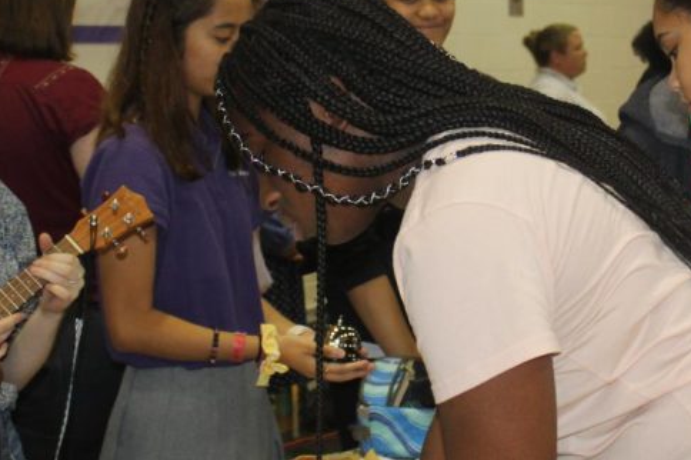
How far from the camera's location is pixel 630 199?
134cm

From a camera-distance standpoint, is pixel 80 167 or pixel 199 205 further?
pixel 80 167

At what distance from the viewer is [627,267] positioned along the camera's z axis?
51.6 inches

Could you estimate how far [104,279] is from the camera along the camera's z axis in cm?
274

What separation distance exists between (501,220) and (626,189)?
0.19m

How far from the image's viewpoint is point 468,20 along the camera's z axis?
6.73 metres

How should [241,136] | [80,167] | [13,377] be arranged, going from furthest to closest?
[80,167] > [13,377] > [241,136]

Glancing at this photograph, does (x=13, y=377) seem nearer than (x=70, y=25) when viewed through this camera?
Yes

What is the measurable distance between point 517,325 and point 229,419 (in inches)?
65.7

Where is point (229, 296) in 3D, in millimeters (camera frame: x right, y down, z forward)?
(-224, 128, 2854)

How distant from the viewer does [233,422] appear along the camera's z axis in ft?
9.21

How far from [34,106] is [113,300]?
1.20m

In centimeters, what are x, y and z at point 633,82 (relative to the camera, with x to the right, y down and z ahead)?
(166, -85, 836)

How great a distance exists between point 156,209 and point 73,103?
1.14 m

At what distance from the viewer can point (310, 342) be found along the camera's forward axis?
2671 mm

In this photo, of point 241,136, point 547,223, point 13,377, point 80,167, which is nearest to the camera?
point 547,223

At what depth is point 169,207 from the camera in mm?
2769

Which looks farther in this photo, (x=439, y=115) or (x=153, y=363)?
(x=153, y=363)

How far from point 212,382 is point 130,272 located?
269 mm

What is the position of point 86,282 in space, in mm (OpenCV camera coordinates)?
(-592, 119, 3399)

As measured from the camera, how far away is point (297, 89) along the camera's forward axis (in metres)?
1.40

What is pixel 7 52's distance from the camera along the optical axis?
12.7 feet

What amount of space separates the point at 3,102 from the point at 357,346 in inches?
60.7
